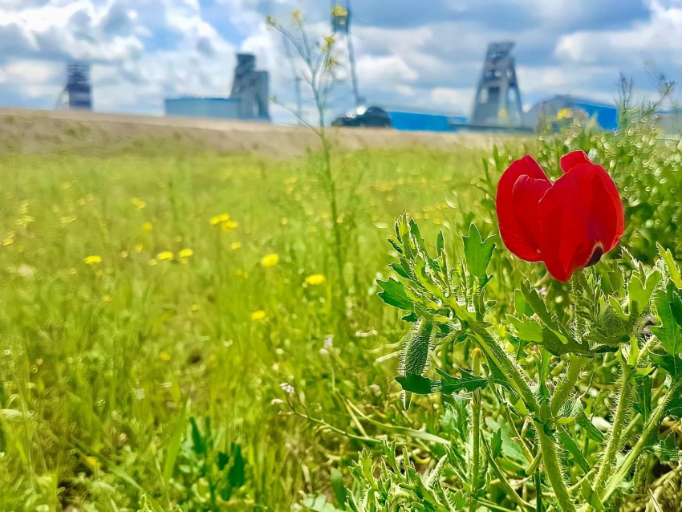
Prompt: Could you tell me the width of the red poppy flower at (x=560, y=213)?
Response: Close to 1.9 inches.

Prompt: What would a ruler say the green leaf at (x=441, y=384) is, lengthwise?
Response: close to 1.4 inches

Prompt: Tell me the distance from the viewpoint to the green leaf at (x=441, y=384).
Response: Estimated at 11.8 inches.

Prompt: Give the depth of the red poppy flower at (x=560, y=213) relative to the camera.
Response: 11.4 inches or so.

